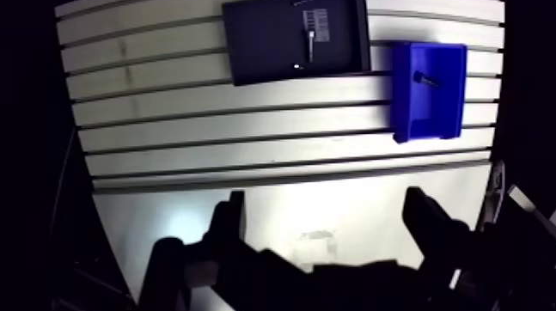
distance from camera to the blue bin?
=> 21.1 inches.
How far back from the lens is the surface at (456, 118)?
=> 18.7 inches.
